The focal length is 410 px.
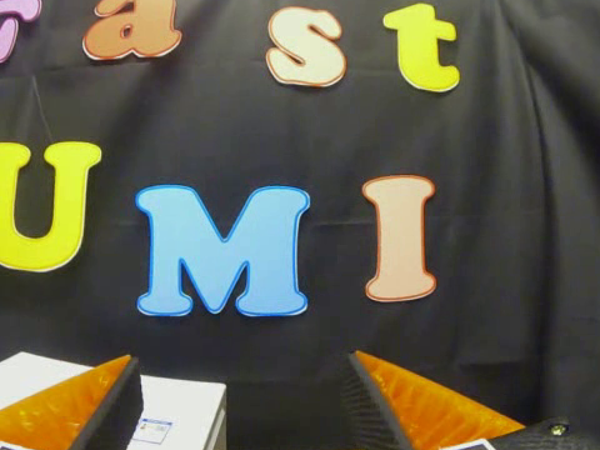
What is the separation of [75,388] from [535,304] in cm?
92.9

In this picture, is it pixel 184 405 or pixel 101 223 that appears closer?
pixel 184 405

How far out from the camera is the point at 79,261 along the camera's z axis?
0.707m

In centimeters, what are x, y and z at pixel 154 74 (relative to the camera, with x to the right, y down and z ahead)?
(-29.2, -34.9, 72.0)

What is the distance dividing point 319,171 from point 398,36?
0.416 metres

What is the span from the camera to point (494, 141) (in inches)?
31.93

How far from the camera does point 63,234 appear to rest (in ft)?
2.268

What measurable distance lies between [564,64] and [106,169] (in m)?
1.005

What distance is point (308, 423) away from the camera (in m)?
0.782

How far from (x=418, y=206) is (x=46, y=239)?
2.520 ft

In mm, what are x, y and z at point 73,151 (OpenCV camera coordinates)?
(-451, -162, 690)

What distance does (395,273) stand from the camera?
0.807 metres

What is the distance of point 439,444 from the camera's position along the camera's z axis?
0.086 m

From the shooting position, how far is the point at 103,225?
28.13 inches

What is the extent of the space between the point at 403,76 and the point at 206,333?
0.743m

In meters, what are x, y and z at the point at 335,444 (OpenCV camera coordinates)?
(0.101, 0.575, 0.792)

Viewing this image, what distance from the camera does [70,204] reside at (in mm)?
693

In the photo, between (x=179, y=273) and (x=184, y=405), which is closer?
(x=184, y=405)

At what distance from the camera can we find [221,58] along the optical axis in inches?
29.39

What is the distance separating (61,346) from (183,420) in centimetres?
40.8
